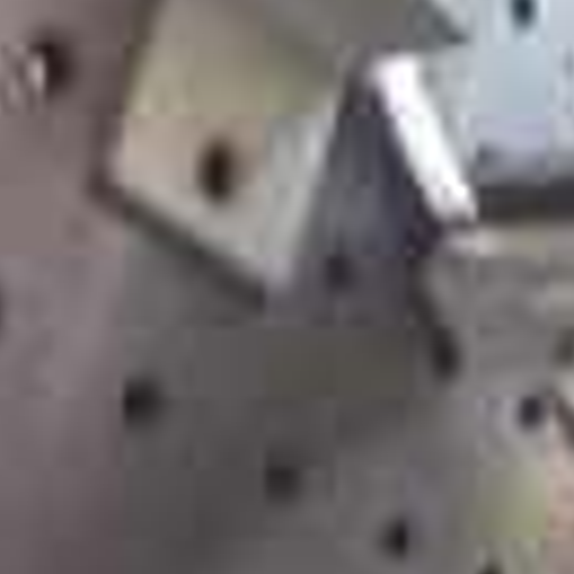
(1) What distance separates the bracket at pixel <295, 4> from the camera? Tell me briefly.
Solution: Depth: 0.125 meters.
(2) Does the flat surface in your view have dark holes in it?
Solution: Yes, several.
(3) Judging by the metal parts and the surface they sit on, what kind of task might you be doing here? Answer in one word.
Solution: Assembly
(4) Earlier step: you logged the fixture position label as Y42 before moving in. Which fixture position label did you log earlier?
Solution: Y42
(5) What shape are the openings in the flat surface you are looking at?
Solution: Round
